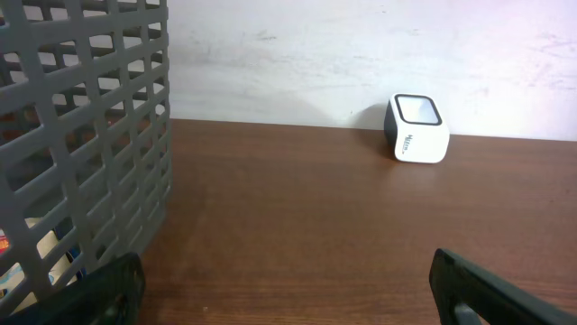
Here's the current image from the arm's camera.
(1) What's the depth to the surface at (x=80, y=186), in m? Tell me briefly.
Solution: Close to 0.182 m.
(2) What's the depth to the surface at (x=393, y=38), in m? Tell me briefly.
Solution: Close to 0.543 m.
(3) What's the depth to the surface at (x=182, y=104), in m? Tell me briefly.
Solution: Close to 0.609 m.
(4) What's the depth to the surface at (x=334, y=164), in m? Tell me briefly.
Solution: Close to 0.492 m.
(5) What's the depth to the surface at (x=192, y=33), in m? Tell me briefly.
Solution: Close to 0.540 m.
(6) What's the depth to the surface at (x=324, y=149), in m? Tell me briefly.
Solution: Close to 0.538 m.
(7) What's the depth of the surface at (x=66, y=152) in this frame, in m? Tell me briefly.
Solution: Depth: 0.162 m.
